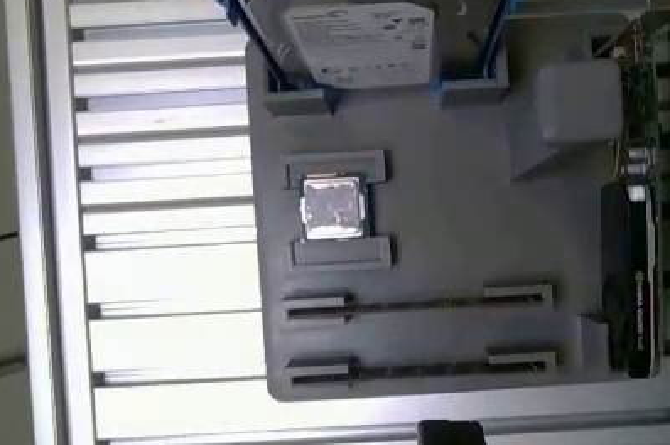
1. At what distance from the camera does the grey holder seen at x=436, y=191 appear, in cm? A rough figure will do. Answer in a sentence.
Seen from the camera, the grey holder seen at x=436, y=191 lies at a depth of 37 cm.
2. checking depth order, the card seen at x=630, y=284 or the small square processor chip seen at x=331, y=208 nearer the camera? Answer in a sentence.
When the card seen at x=630, y=284 and the small square processor chip seen at x=331, y=208 are compared by distance to the camera, the closer is the card.
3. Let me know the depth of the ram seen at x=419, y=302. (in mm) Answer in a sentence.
In camera coordinates, the ram seen at x=419, y=302 has a depth of 370 mm.
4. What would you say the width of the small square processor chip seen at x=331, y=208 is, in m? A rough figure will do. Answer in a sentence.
A grasp on the small square processor chip seen at x=331, y=208 requires a jaw opening of about 0.03 m.
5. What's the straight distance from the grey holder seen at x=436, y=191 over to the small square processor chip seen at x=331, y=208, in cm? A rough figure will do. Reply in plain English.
Straight-line distance, the grey holder seen at x=436, y=191 to the small square processor chip seen at x=331, y=208: 6 cm.
